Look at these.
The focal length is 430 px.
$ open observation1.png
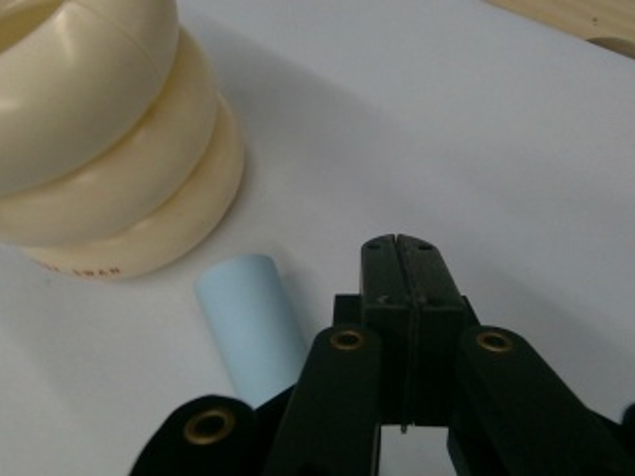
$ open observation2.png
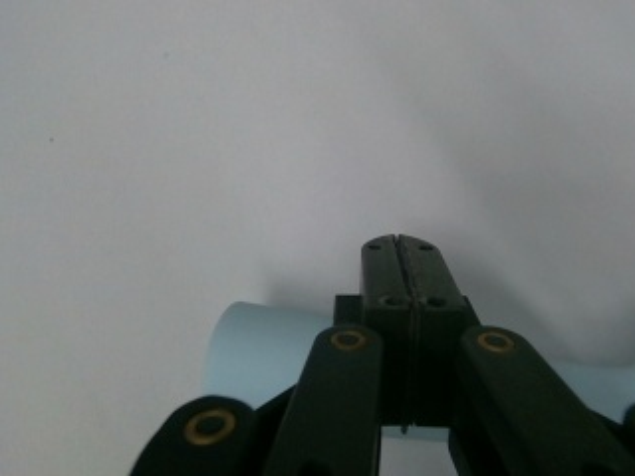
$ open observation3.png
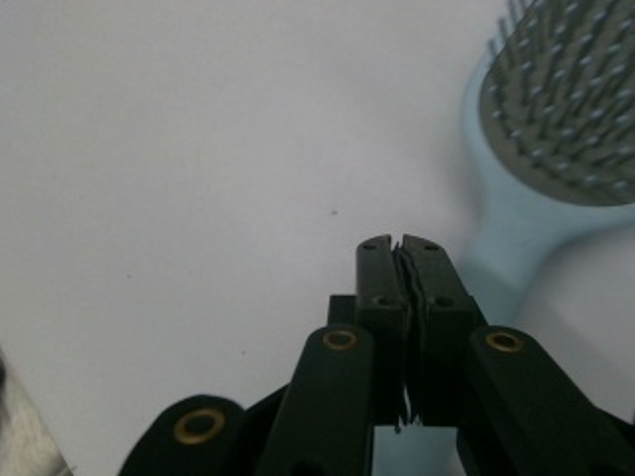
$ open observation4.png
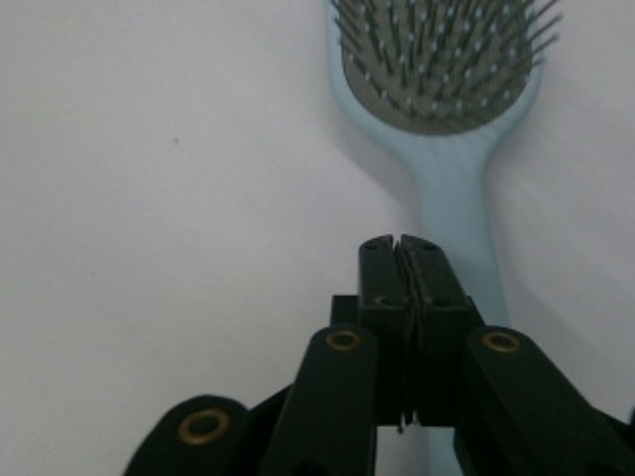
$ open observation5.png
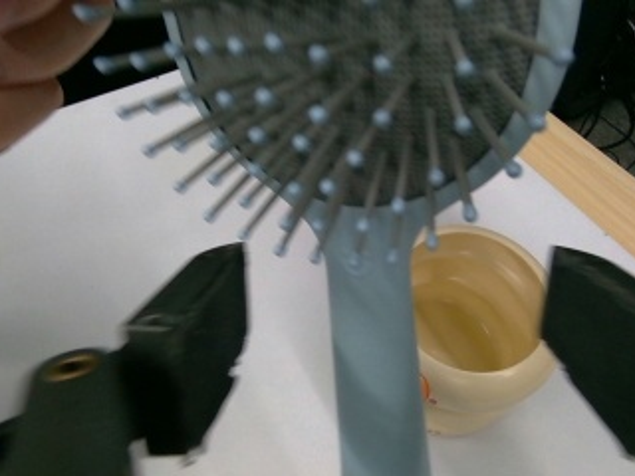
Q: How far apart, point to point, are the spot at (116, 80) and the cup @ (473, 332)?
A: about 0.467 m
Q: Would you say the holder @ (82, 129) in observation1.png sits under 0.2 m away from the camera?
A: yes
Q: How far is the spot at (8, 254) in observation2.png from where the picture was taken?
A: about 0.159 m
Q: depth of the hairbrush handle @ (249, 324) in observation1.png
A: about 0.148 m
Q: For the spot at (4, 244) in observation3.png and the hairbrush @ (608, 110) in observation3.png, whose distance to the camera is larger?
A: the spot at (4, 244) in observation3.png
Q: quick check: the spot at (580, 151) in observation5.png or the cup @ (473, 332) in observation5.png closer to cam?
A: the cup @ (473, 332) in observation5.png
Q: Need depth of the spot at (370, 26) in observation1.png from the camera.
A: about 0.228 m
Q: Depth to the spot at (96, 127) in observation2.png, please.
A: about 0.160 m
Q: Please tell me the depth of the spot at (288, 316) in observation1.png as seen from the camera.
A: about 0.154 m
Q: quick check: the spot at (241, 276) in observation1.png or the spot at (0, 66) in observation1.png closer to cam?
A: the spot at (0, 66) in observation1.png
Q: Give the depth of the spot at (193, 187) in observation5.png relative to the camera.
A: about 0.395 m
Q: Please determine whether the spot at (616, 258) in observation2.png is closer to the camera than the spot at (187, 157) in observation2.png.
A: yes
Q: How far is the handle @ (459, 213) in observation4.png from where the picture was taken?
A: about 0.105 m
